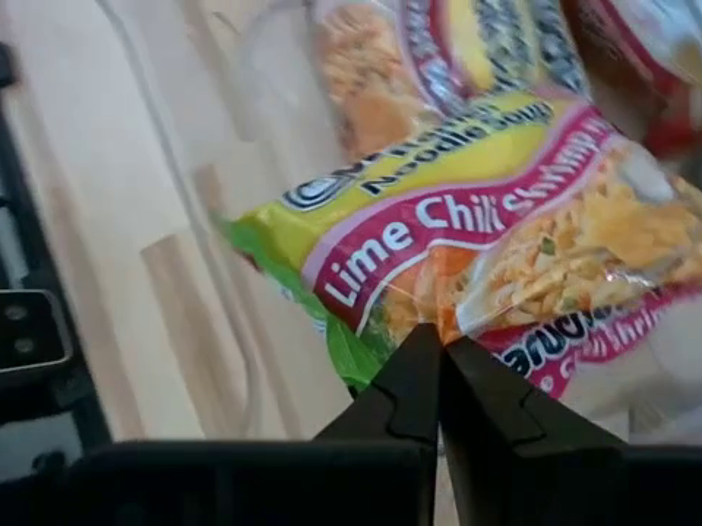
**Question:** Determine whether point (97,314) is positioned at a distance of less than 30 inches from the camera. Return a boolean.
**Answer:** True

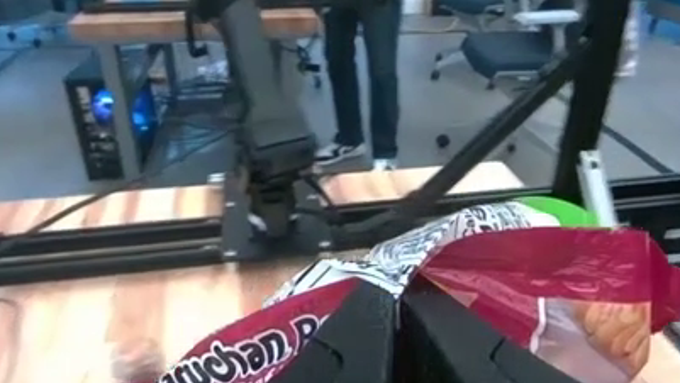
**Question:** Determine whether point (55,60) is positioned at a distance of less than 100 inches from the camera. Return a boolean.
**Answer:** False

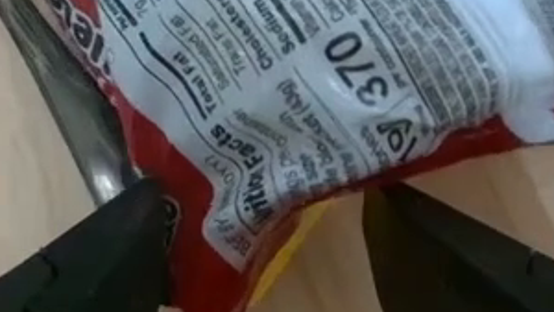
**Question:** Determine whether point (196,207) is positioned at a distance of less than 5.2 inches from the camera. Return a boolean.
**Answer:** True

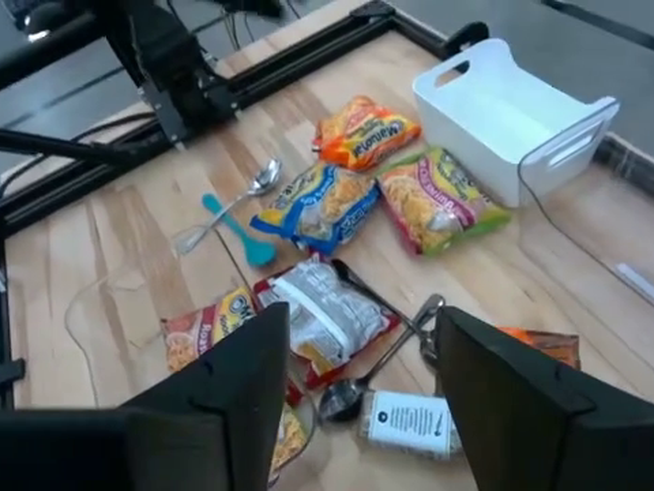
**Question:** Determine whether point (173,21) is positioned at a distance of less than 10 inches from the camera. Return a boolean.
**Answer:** False

